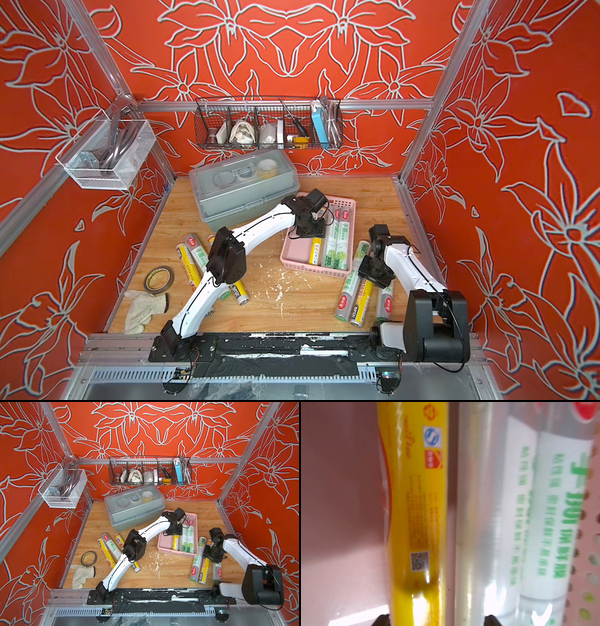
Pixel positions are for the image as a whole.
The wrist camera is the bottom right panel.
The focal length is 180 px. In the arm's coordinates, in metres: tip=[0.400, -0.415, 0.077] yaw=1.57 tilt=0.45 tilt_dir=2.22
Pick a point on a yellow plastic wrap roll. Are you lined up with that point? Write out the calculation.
Yellow plastic wrap roll: pixel (417, 507)
Where the gripper would land: (429, 613)
Offset right in the picture: about -0.006 m
Offset up in the picture: about 0.059 m
Picture right, in the arm's axes = (cos(yaw), sin(yaw)) = (cos(1.57), sin(1.57)) = (0.001, 1.000)
Picture up, in the arm's axes = (-sin(yaw), cos(yaw)) = (-1.000, 0.001)
Move = offset right * picture right + offset up * picture up = -0.006 * (0.001, 1.000) + 0.059 * (-1.000, 0.001) = (-0.059, -0.006) m
New position = tip + move = (0.400, -0.415) + (-0.059, -0.006) = (0.341, -0.421) m
Length of the move = sqrt((-0.059)^2 + (-0.006)^2) = 0.059 m
Lined up (within 0.02 m)? 0.059 >= 0.02, so no
